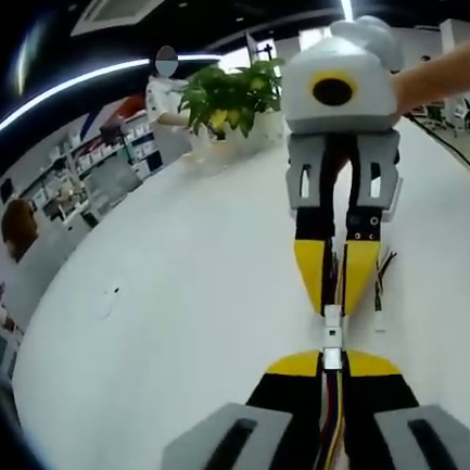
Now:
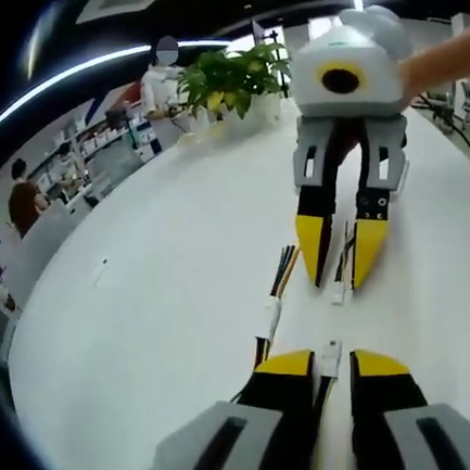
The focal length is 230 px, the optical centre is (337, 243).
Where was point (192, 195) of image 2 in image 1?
[204, 219]
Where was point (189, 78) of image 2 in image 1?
[189, 95]
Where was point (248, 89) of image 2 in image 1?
[250, 107]
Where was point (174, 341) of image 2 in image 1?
[214, 375]
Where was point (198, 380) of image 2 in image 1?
hidden
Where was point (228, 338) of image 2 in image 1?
hidden
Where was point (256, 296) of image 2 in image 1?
[297, 326]
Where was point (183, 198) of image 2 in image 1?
[194, 221]
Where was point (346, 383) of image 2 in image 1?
hidden
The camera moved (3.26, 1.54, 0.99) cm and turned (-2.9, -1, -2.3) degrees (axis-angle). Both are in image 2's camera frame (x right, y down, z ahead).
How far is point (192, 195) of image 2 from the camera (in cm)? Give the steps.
In image 1: (204, 219)
Lens distortion: too large to triangulate
Depth ≈ 34.4 cm
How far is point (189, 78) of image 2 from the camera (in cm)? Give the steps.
In image 1: (189, 95)
Lens distortion: too large to triangulate
Depth ≈ 44.8 cm
